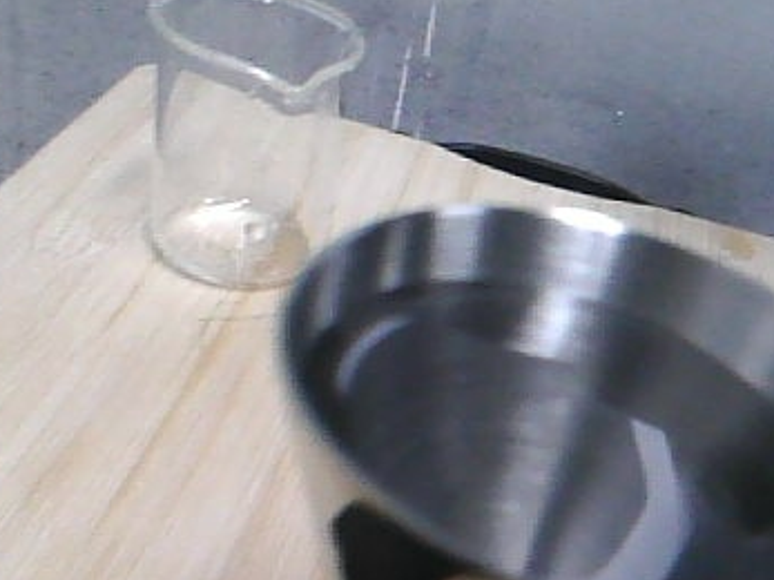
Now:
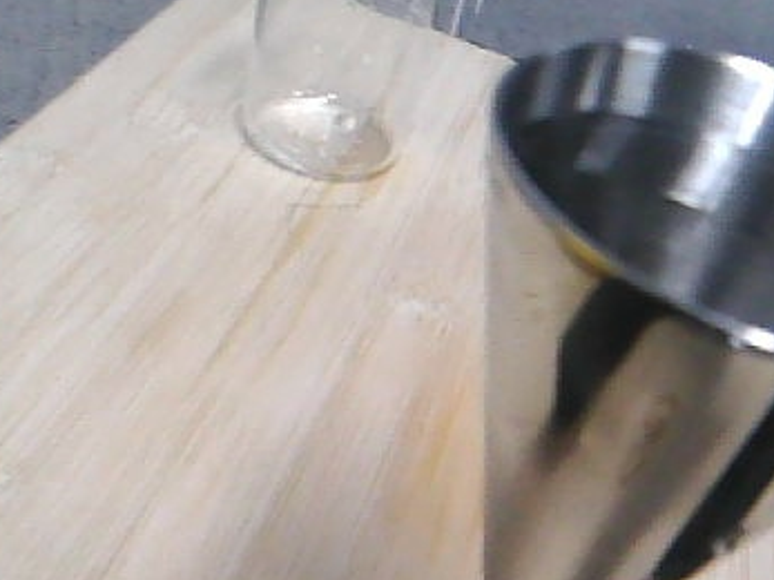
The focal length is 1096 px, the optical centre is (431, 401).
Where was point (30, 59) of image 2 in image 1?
out of view
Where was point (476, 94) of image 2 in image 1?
[398, 185]
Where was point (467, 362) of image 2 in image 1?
hidden
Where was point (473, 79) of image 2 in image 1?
[396, 169]
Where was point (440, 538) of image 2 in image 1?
out of view
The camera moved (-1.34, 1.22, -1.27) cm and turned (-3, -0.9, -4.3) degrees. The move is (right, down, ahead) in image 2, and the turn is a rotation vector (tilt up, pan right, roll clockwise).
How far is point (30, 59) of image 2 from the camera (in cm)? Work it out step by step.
In image 1: out of view, so can't triangulate
Depth ≈ 33.1 cm
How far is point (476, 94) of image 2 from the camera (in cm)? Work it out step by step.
In image 1: (398, 185)
Lens distortion: small
Without the rotation = (398, 185) rotated by (3, 0.9, 4.3) degrees = (434, 124)
Disparity in x = 434 - 476 = -42 px
Pixels from centre = 434 - 431 = 3 px
Depth = (focal length * move right - pixels from centre * move ahead) / disparity = (1096 * (-1.34) - 3 * (-1.27)) / (-42) = (-1468.64 - (-3.81)) / (-42) = -1464.83 / (-42) = 34.9 cm
